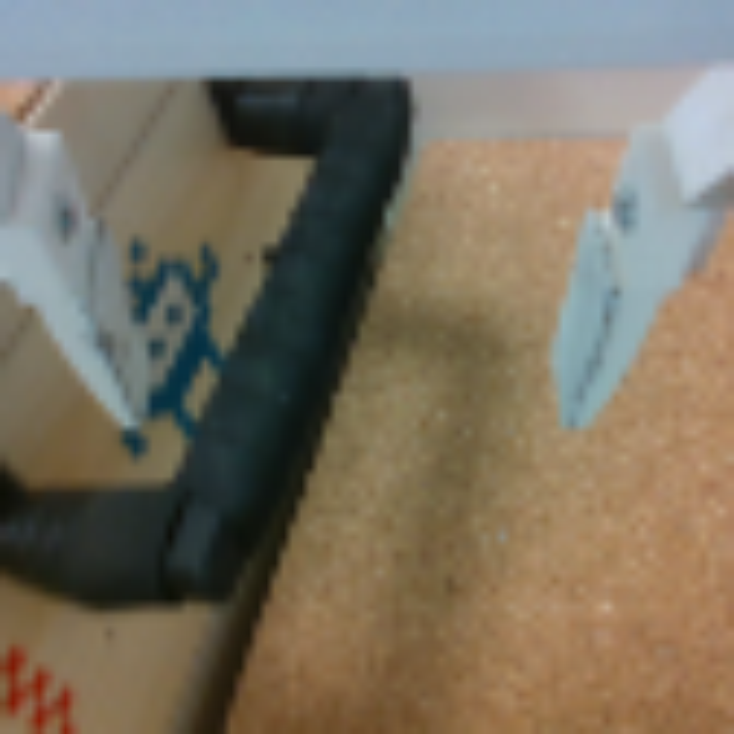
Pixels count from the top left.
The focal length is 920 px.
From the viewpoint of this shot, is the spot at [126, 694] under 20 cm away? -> No
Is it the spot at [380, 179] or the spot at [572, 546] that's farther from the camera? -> The spot at [572, 546]
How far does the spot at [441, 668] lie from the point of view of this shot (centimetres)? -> 35.8 cm
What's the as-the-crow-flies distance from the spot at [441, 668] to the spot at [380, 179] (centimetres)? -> 18.8 cm
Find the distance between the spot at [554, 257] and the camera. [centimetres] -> 48.0 cm
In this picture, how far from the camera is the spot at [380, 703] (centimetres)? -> 35.5 cm
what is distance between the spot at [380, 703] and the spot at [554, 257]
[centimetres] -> 24.2 cm
